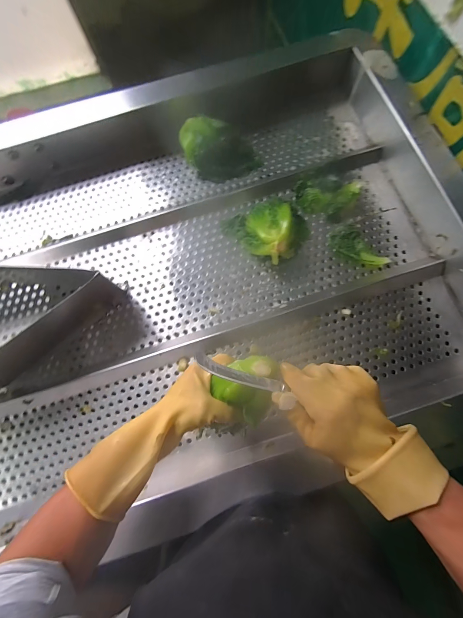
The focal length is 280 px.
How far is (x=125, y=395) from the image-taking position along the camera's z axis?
58.1 centimetres

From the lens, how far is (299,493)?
16.81 inches

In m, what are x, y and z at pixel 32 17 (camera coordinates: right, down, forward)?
(-0.865, -1.270, 1.198)

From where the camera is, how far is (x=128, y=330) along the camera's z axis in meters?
0.614

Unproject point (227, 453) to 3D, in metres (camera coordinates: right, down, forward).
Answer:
(-0.008, 0.293, 0.560)

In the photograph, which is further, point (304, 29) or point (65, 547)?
point (304, 29)

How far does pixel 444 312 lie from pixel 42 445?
35.33 inches

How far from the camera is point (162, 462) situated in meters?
0.536

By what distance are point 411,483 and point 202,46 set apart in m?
1.827

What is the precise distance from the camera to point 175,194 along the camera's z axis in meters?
0.700

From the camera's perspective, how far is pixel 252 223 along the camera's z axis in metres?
0.617

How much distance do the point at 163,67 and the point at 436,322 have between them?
1675mm

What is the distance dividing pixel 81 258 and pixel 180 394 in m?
0.474

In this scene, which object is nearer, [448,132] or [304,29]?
[448,132]

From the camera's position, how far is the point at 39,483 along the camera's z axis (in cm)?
54.8

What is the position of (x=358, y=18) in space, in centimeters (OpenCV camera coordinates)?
(33.6, -76.4, 72.5)

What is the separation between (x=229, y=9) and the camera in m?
1.233

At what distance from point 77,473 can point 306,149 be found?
2.670 feet

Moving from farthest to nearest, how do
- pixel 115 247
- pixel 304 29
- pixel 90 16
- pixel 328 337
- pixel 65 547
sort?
pixel 90 16 > pixel 304 29 > pixel 115 247 > pixel 328 337 > pixel 65 547

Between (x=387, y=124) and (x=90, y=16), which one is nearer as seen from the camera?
(x=387, y=124)

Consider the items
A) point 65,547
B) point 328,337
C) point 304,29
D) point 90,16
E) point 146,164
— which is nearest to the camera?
point 65,547

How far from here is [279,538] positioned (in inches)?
11.43

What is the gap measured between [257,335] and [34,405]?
495mm
